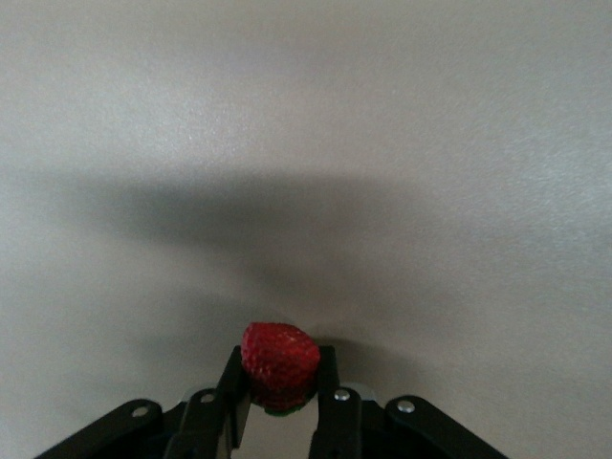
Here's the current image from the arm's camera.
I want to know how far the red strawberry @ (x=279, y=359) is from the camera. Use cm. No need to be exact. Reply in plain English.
Looks like 13 centimetres.

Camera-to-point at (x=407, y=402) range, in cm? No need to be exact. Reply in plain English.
Estimated at 11 centimetres.

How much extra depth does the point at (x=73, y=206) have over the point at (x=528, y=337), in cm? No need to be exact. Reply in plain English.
The point at (x=73, y=206) sits 5 centimetres further back.

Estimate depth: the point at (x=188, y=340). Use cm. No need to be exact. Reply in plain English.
Somewhere near 18 centimetres.

